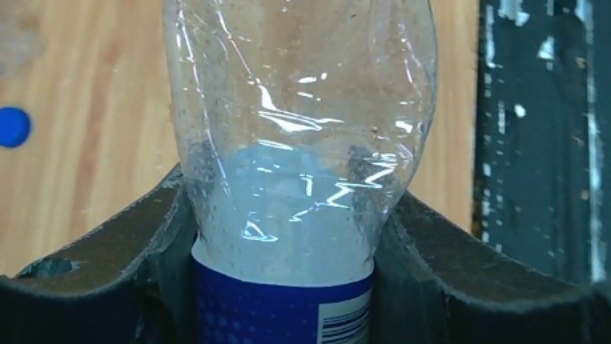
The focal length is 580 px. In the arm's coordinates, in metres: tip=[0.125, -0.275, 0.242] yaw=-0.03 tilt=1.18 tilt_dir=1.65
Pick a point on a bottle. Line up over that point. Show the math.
Bottle: at (297, 22)
Where the gripper would land: (284, 155)
Error right in the picture: about 0.016 m
Error up in the picture: about 0.012 m
Picture right, in the arm's axes = (cos(yaw), sin(yaw)) = (cos(-0.03), sin(-0.03)) = (1.000, -0.030)
Picture up, in the arm's axes = (-sin(yaw), cos(yaw)) = (0.030, 1.000)
Move = error right * picture right + error up * picture up = 0.016 * (1.000, -0.030) + 0.012 * (0.030, 1.000) = (0.016, 0.012) m
Target = tip + move = (0.125, -0.275) + (0.016, 0.012) = (0.141, -0.263) m
Length of the move = sqrt(0.016^2 + 0.012^2) = 0.02000 m
Lined up already (within 0.02 m)? 0.02000 >= 0.02, so no
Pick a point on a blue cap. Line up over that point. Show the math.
Blue cap: at (11, 123)
Where the gripper would land: (284, 155)
Error right in the picture: about -0.259 m
Error up in the picture: about 0.063 m
Picture right, in the arm's axes = (cos(yaw), sin(yaw)) = (cos(-0.03), sin(-0.03)) = (1.000, -0.030)
Picture up, in the arm's axes = (-sin(yaw), cos(yaw)) = (0.030, 1.000)
Move = error right * picture right + error up * picture up = -0.259 * (1.000, -0.030) + 0.063 * (0.030, 1.000) = (-0.257, 0.071) m
Target = tip + move = (0.125, -0.275) + (-0.257, 0.071) = (-0.132, -0.204) m
Length of the move = sqrt((-0.257)^2 + 0.071^2) = 0.267 m
Lined up already (within 0.02 m)? 0.267 >= 0.02, so no
